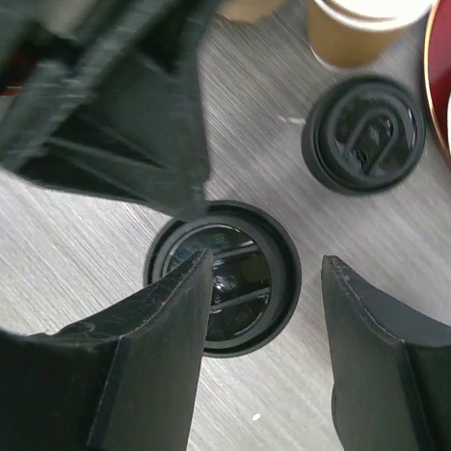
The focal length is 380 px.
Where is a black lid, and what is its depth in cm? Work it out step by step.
Position in the image: (363, 133)
Endpoints: (363, 76), (363, 194)
Span in pixels = 194 - 76 = 118 px
Physical span ≈ 8.4 cm
Distance from the camera = focal length × physical span / span in pixels = 380 × 8.4 / 118 = 27.1 cm
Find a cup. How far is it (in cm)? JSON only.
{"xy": [248, 5], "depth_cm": 25.8}
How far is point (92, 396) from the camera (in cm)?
5.6
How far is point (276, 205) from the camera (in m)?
0.307
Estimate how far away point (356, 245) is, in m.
0.305
